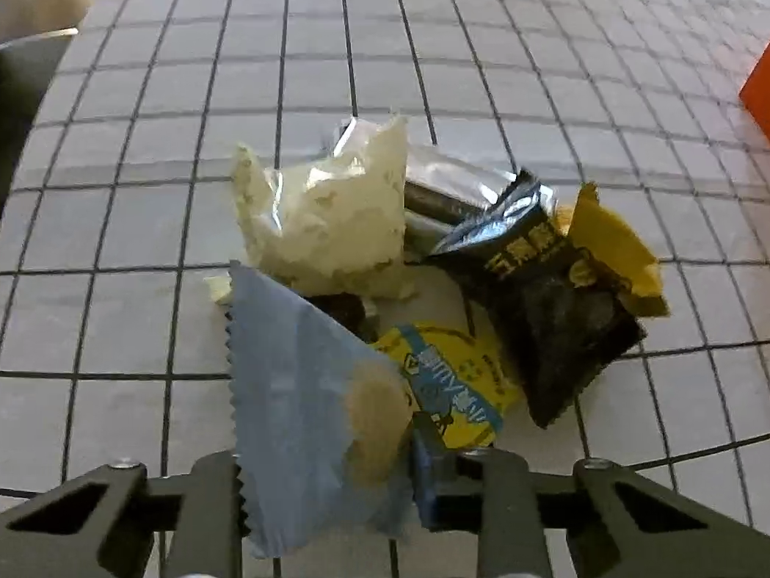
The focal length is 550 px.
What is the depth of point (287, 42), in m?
0.304
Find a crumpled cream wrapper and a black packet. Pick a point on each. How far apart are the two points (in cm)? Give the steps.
Crumpled cream wrapper: at (325, 217), depth ≈ 17.6 cm
Black packet: at (547, 313), depth ≈ 18.0 cm
Difference in the image plane ≈ 8.1 cm
Depth difference = 18.0 - 17.6 = 0.4 cm
Straight-line distance = sqrt(difference in the image plane^2 + depth difference^2) = sqrt(8.1^2 + 0.4^2) = 8.1 cm
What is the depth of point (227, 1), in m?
0.327
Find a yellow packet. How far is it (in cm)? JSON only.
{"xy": [614, 247], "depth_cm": 18.0}
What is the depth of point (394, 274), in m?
0.200
